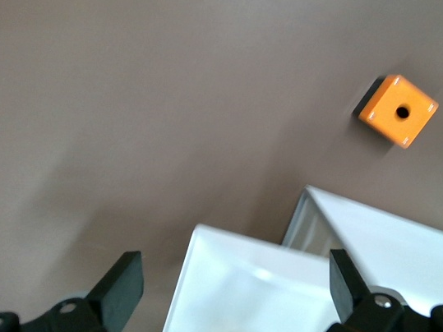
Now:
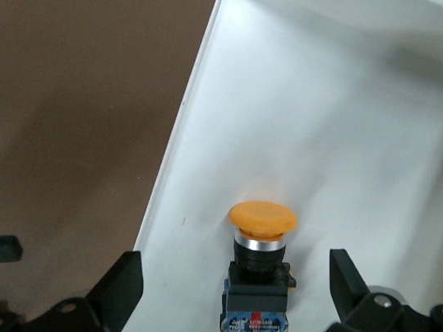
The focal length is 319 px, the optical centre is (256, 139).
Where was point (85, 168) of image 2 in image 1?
[105, 250]
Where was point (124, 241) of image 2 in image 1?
hidden
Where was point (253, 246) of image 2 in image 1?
out of view
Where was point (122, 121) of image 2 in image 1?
[131, 216]
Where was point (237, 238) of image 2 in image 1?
out of view
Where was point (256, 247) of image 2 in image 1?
out of view
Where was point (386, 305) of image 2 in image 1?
on the gripper
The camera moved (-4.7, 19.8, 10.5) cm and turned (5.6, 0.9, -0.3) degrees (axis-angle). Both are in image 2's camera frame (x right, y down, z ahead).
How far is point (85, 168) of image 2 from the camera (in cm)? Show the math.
Match in image 1: (105, 250)
Lens distortion: small
Corrected for the turn = (105, 250) rotated by (-5.6, -0.9, 0.3) degrees = (92, 286)
Parallax in y = 286 − 168 = 118 px
Pixels from centre = 286 − 139 = 147 px
Depth = (focal length × move down − pixels from centre × move ahead) ÷ parallax = (319 × 19.8 − 147 × 10.5) ÷ 118 = (6316.2 − 1543.5) ÷ 118 = 4772.7 ÷ 118 = 40.4 cm
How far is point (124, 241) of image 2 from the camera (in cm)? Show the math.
Match in image 1: hidden, so can't triangulate
Depth ≈ 40.8 cm
